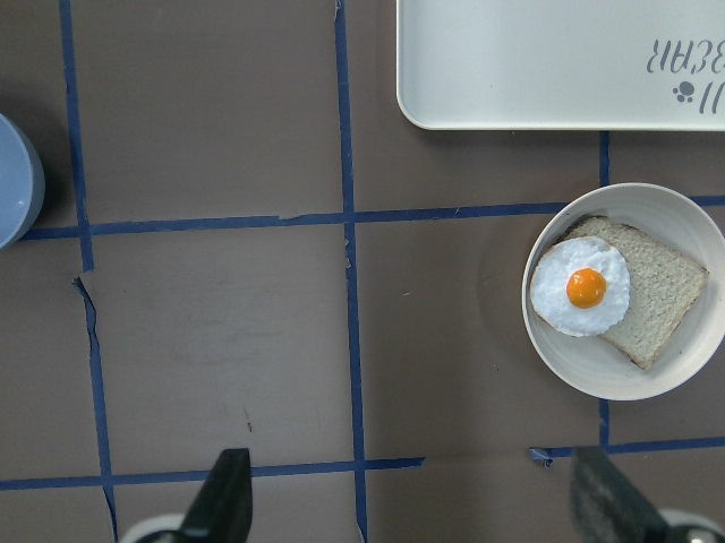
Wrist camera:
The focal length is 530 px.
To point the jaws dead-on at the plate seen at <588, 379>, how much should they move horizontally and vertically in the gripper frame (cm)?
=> It's 19.3 cm right and 7.8 cm down.
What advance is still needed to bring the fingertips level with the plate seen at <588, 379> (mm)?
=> Approximately 324 mm.
